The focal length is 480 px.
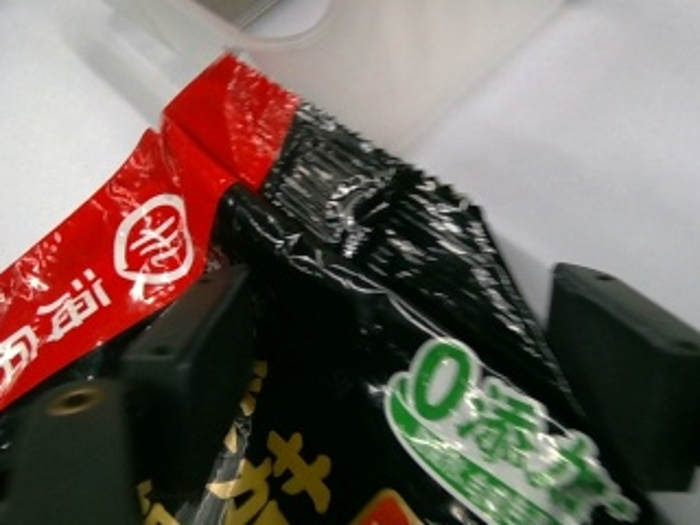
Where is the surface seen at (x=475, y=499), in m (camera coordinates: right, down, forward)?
(0.018, 0.034, 0.067)

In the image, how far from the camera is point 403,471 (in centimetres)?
7.2

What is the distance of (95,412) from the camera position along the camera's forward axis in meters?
0.061

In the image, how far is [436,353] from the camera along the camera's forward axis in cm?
7.9

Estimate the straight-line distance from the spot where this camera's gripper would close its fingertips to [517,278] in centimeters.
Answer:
3.2

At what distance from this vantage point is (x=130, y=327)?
11.5 centimetres

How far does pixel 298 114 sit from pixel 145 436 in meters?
0.074

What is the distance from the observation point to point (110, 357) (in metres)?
0.109

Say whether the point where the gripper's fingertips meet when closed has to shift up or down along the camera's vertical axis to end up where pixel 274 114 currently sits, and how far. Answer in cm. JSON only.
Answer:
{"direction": "up", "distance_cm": 4.3}

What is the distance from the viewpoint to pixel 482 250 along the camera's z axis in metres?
0.083

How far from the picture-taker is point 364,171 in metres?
0.100

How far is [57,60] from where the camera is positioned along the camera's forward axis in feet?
0.806

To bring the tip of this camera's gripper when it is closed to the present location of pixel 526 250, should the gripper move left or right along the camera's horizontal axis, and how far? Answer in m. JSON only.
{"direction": "right", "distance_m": 0.034}

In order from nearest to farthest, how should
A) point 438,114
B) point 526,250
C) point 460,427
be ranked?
1. point 460,427
2. point 526,250
3. point 438,114

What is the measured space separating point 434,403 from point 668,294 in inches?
2.62

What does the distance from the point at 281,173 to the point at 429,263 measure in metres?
0.042

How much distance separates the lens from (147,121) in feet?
0.641

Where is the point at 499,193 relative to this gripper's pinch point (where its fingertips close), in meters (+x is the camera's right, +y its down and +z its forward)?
(0.031, -0.028, 0.018)

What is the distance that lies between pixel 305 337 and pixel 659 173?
0.099 metres

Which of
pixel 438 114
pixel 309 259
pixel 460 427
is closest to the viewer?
pixel 460 427

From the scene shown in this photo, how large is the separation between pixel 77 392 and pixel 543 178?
117 millimetres

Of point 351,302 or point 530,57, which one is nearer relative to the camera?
point 351,302

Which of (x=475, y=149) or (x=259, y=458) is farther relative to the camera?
(x=475, y=149)

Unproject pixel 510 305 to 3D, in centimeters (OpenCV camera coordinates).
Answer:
(2.7, 0.7, 7.9)

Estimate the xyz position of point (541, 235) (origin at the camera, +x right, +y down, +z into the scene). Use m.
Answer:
(0.049, -0.007, 0.121)

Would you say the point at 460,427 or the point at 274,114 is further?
the point at 274,114

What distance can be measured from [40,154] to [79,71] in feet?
0.176
